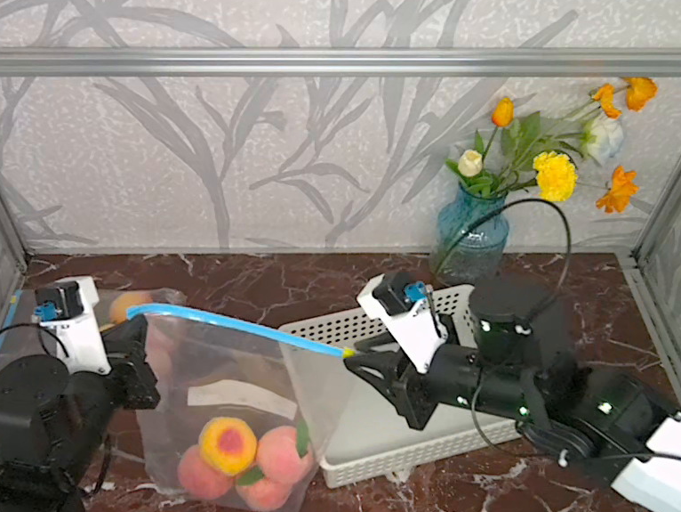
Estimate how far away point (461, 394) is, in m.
0.580
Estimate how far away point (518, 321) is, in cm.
50.0
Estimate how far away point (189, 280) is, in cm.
120.0
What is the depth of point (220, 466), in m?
0.825
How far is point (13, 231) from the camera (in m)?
1.201
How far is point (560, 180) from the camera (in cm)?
94.4
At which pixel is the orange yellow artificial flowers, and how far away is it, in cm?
(542, 157), 94.6 cm
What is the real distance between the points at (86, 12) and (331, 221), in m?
0.532
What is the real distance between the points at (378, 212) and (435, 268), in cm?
15.0
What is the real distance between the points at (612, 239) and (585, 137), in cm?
29.6
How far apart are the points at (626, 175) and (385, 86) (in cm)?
37.9
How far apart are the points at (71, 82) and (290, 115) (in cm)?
34.1
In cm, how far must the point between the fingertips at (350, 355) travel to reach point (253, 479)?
27.1
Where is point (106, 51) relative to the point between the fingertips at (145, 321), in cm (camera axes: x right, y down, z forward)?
-12.0, -39.3, 25.6
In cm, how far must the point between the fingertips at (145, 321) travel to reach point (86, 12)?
50.1
